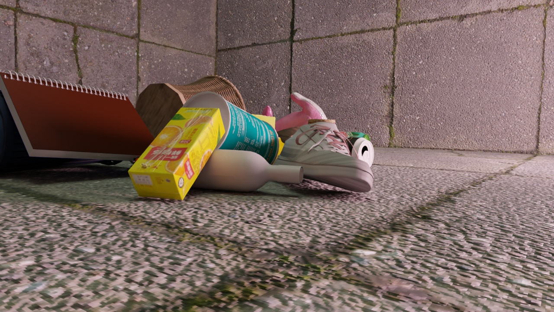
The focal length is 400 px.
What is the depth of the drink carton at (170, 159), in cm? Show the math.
Edges: (205, 107), (147, 197)
Physical size ≈ 12.7 cm
Apparent size = √((205 − 147)² + (197 − 107)²) = 107 px
Distance = focal length × physical size / apparent size = 400 × 12.7 / 107 = 47.5 cm
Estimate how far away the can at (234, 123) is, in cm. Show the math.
Edges: (185, 102), (277, 156)
Physical size ≈ 16.8 cm
Apparent size = √((277 − 185)² + (156 − 102)²) = 107 px
Distance = focal length × physical size / apparent size = 400 × 16.8 / 107 = 62.8 cm
